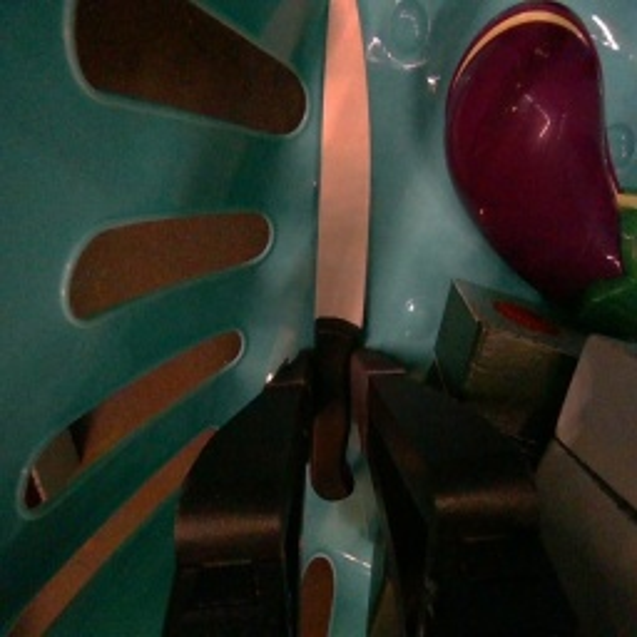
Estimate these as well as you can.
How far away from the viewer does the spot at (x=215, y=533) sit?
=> 6.9 cm
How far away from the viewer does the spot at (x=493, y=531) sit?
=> 7.1 cm
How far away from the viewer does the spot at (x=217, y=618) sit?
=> 6.4 cm
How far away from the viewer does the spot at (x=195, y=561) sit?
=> 6.9 cm
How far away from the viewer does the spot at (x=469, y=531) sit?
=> 7.1 cm
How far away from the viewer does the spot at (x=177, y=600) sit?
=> 6.6 cm
